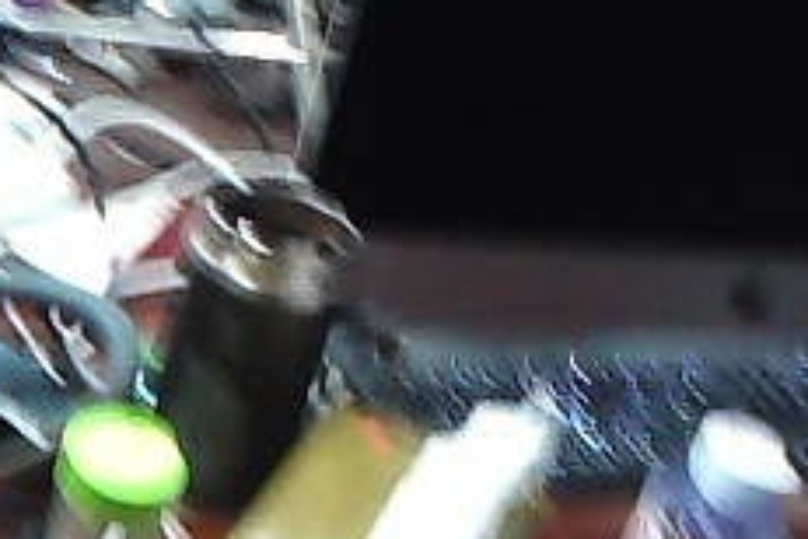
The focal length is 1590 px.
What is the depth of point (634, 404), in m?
0.992
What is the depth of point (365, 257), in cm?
84.0
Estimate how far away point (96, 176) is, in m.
1.099
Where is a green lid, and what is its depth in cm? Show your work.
Location: (120, 470)
Opposite edges: (57, 463), (187, 463)
Size in pixels = 187 − 57 = 130 px
Physical size ≈ 5.5 cm
Distance = focal length × physical size / size in pixels = 1590 × 5.5 / 130 = 67.3 cm
